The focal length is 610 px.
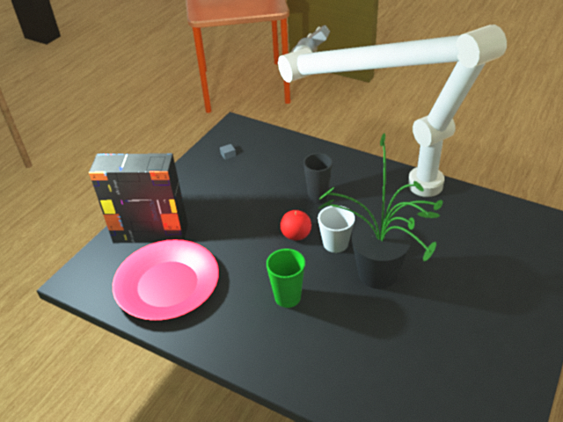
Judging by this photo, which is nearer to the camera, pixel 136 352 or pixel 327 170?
pixel 327 170

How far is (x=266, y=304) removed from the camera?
4.184 ft

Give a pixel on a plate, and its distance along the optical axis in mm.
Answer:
(165,280), 1334 mm

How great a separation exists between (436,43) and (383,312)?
1.811 feet

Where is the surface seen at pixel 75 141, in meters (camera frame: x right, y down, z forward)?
(-0.922, -0.309, 2.805)

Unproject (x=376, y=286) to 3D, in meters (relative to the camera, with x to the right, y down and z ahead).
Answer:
(0.200, 0.158, 1.281)

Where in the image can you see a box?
[140,197]

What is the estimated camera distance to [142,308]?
50.11 inches

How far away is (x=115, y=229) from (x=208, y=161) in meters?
0.344

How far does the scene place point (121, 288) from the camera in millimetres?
1306

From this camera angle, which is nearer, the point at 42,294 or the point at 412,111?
the point at 42,294

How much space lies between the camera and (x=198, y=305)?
4.113 ft

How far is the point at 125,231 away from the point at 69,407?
73.6cm

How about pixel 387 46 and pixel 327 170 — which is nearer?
pixel 387 46

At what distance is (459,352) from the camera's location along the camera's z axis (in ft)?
3.818

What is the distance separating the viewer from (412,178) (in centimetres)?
149.1

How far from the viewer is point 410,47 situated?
1254 millimetres

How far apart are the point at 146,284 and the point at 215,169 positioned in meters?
0.404

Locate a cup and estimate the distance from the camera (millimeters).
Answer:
(336, 221), 1387 millimeters

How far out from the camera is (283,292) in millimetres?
1224
